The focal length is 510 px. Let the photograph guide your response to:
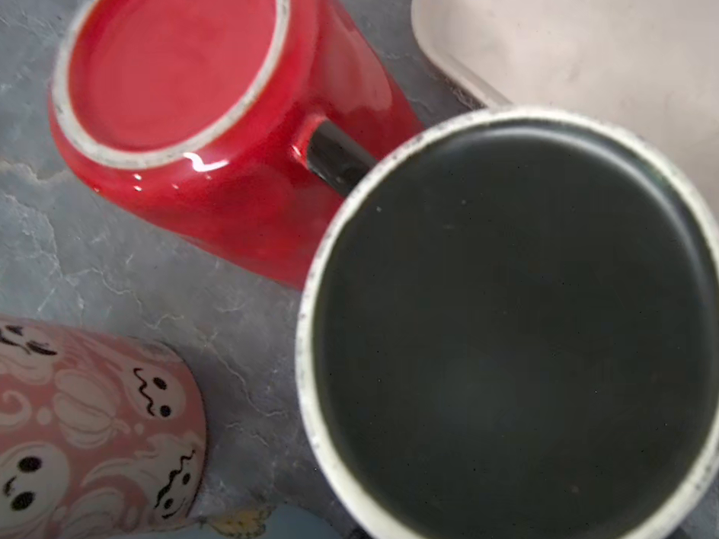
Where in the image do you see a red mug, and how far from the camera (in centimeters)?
[188,61], 15.2 centimeters

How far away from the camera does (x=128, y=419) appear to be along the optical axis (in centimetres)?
19.3

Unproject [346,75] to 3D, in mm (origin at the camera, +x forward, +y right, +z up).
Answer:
(155, -2, 53)

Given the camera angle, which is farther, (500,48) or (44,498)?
(500,48)

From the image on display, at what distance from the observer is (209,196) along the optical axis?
15.1cm

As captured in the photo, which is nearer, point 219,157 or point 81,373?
point 219,157

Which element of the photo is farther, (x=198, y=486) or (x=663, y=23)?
(x=198, y=486)

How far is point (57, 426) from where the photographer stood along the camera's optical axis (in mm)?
173

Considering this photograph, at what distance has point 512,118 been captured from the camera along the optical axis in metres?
0.09

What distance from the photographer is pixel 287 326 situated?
21.9 cm

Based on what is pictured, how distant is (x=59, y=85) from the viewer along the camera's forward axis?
164mm

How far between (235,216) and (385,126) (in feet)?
0.18

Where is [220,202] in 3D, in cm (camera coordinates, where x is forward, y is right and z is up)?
(15.3, -3.5, 1.7)

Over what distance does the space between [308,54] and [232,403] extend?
0.13 metres

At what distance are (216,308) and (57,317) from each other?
0.259 feet

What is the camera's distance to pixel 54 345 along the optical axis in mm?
190

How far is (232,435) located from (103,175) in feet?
0.34

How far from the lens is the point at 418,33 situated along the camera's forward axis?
0.22 m
